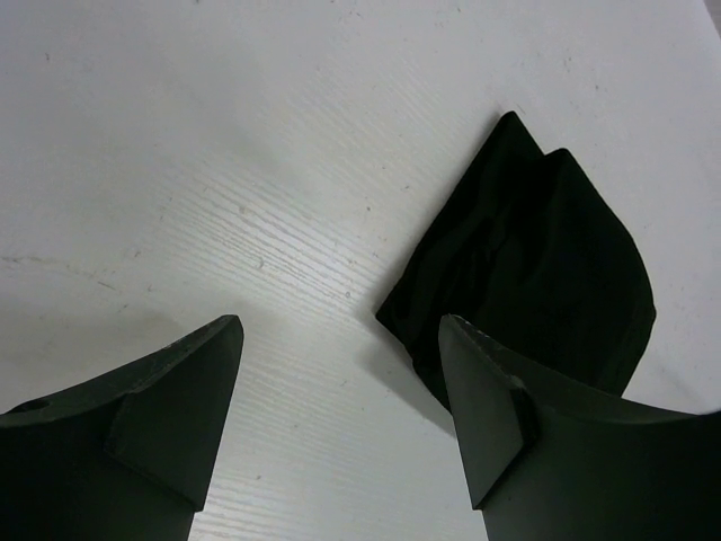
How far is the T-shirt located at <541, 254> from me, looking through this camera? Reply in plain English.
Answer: The distance between the camera and the T-shirt located at <541, 254> comes out to 10.3 in.
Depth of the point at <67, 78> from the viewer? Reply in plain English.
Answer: The point at <67, 78> sits 6.2 in from the camera.
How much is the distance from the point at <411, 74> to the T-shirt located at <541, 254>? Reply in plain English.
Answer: Between the point at <411, 74> and the T-shirt located at <541, 254>, the distance is 5.0 in.
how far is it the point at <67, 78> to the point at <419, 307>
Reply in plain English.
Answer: Taking depth into account, the point at <67, 78> and the point at <419, 307> are 7.2 in apart.
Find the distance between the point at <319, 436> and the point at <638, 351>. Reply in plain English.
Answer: Straight-line distance, the point at <319, 436> to the point at <638, 351>: 10.3 in.
